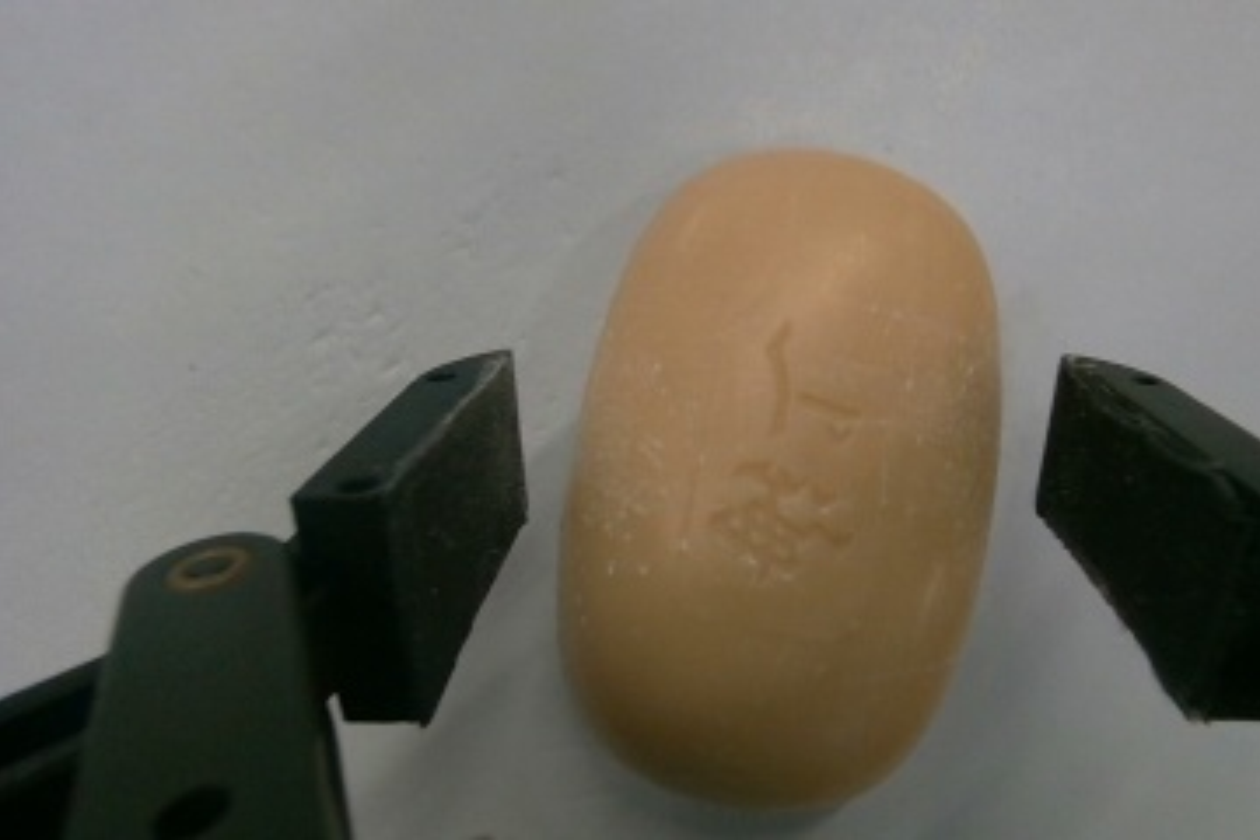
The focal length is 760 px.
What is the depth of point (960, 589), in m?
0.090
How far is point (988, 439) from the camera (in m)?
0.094
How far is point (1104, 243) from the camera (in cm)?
13.1
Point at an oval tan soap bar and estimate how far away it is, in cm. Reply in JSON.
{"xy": [778, 505], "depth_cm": 9.5}
